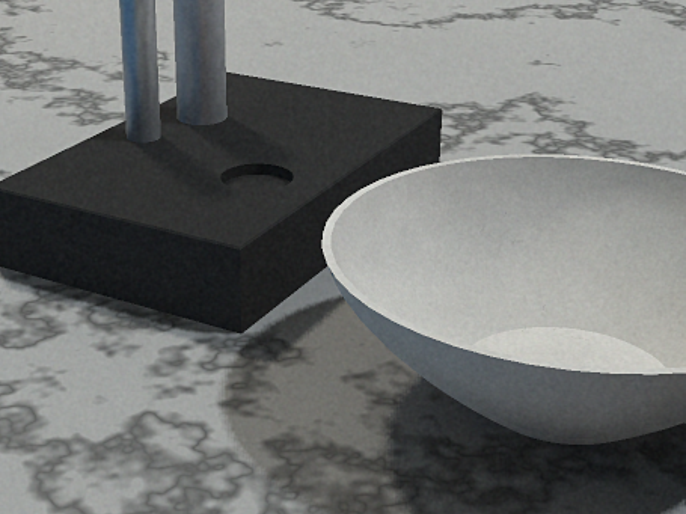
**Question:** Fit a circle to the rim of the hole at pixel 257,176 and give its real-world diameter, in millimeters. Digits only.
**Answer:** 19

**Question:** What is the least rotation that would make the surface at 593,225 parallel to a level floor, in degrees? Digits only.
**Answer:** 49

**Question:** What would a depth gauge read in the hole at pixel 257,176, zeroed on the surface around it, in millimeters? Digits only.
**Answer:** 3

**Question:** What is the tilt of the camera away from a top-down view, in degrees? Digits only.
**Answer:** 65

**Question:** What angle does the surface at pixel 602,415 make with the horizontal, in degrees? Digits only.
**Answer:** 49

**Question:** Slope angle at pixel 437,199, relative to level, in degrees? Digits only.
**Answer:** 57

